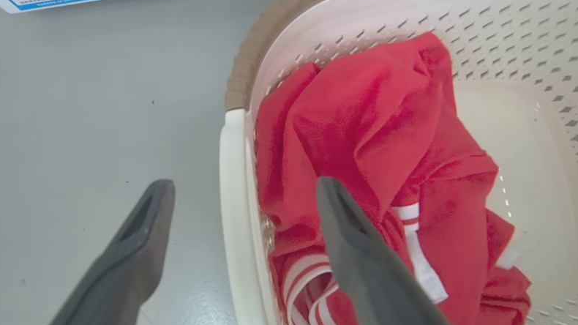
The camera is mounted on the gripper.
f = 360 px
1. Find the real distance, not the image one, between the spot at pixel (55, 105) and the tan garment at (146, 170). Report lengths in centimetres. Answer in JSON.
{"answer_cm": null}
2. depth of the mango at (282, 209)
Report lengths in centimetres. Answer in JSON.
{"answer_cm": null}
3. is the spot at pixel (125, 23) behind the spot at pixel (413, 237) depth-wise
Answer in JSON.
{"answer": true}
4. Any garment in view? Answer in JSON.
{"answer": true}
